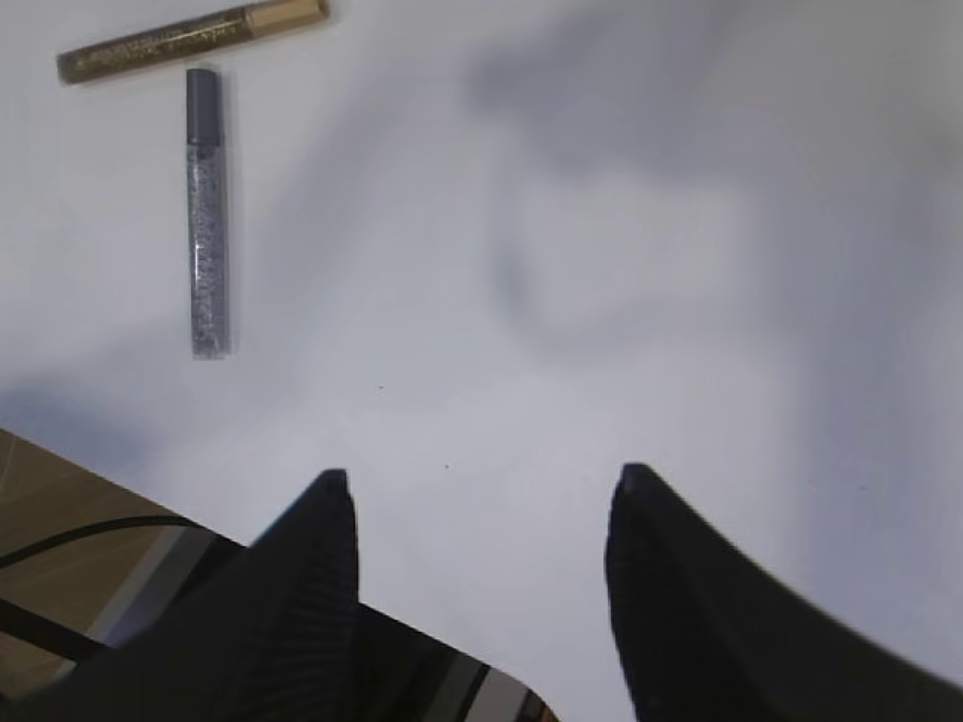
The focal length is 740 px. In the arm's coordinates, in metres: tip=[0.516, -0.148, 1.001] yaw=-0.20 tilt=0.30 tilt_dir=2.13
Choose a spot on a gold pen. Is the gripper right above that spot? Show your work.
Gold pen: at (193, 39)
Where the gripper would land: (566, 293)
Gap right in the image ≈ -0.167 m
Gap up in the image ≈ 0.107 m
Image right, in the arm's axes = (cos(yaw), sin(yaw)) = (cos(-0.20), sin(-0.20)) = (0.980, -0.199)
Image up, in the arm's axes = (-sin(yaw), cos(yaw)) = (0.199, 0.980)
Move = gap right × image right + gap up × image up = -0.167 × (0.980, -0.199) + 0.107 × (0.199, 0.980) = (-0.142, 0.138) m
Goal = tip + move = (0.516, -0.148) + (-0.142, 0.138) = (0.374, -0.010) m
Length of the move = √((-0.142)² + 0.138²) = 0.198 m
Lined up (within 0.02 m)? 0.198 ≥ 0.02, so no
